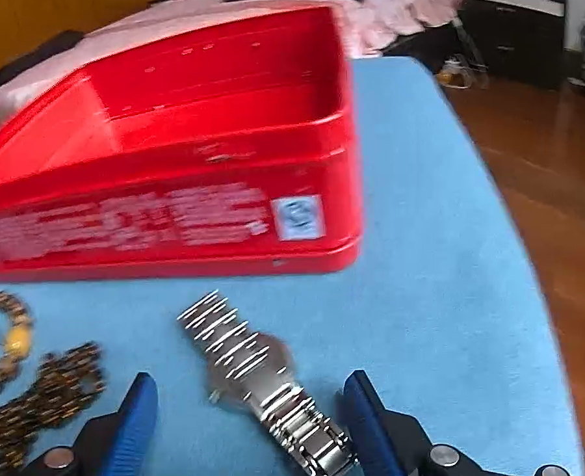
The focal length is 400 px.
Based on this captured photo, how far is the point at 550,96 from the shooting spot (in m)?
1.434

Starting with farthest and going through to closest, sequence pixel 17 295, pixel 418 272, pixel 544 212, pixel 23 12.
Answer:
pixel 23 12 > pixel 544 212 > pixel 17 295 > pixel 418 272

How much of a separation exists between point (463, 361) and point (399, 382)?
2.4 centimetres

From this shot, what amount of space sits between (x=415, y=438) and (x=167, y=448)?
0.081 meters

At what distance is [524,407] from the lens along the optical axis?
0.350 feet

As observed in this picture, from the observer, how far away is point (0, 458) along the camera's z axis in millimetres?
107

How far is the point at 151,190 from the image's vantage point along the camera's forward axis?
14.1 centimetres

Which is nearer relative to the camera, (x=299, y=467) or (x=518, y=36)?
(x=299, y=467)

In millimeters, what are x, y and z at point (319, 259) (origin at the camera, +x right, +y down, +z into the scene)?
(11, 8, 159)

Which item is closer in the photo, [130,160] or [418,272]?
[130,160]

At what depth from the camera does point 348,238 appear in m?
0.158

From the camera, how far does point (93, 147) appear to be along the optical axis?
32.5 centimetres

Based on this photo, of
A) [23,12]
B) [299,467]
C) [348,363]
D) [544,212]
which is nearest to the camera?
[299,467]

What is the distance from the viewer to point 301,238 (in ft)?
0.498

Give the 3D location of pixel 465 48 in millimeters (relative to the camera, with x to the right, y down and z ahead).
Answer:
(814, -887, 1586)

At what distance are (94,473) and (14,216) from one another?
142 millimetres

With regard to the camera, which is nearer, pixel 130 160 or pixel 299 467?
pixel 299 467

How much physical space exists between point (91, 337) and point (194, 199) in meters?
0.078

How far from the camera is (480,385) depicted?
0.381ft

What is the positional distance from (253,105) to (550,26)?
170.6 centimetres

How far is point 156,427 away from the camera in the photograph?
12.1cm

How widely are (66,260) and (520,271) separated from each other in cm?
20.8

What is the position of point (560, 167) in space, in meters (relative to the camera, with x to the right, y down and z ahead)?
(0.850, -0.241, 1.043)
